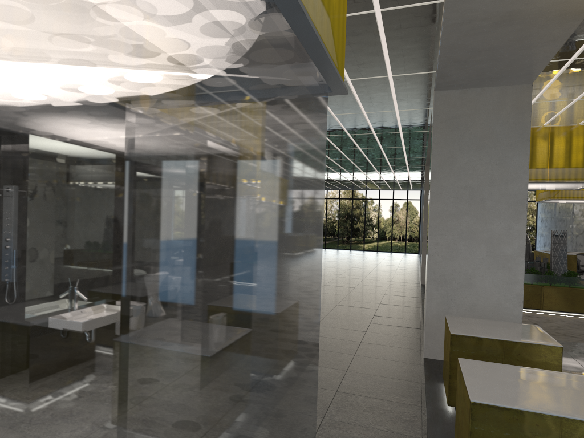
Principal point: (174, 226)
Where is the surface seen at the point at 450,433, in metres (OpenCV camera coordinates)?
(3.56, 2.67, 6.28)

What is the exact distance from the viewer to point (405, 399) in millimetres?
7450

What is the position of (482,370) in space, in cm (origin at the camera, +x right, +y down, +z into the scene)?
(326, 153, 515)

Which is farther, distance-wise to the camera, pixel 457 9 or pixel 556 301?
pixel 556 301

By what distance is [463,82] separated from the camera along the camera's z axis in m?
9.11

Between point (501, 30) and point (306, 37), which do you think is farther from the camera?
point (501, 30)

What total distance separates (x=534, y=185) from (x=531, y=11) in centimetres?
1292

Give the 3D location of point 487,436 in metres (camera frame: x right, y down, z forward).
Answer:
(2.72, 1.82, 4.22)

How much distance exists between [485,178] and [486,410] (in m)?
6.59

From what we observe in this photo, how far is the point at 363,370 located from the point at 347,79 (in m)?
6.44

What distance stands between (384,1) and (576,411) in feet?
18.6

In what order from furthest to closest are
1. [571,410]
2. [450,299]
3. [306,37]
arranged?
1. [450,299]
2. [571,410]
3. [306,37]

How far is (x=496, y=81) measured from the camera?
8971mm

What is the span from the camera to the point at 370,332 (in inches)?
472

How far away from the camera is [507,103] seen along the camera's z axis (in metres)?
9.19

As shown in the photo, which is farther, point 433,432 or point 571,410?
point 433,432

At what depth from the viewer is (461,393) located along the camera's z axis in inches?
202

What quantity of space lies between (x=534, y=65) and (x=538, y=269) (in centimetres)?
1245

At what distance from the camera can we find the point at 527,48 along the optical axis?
7247 millimetres

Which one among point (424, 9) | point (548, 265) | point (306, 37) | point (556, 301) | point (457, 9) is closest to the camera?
point (306, 37)

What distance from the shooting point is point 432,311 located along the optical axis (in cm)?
976

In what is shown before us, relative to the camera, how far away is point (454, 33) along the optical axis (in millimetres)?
6803

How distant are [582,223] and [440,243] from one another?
1101 inches
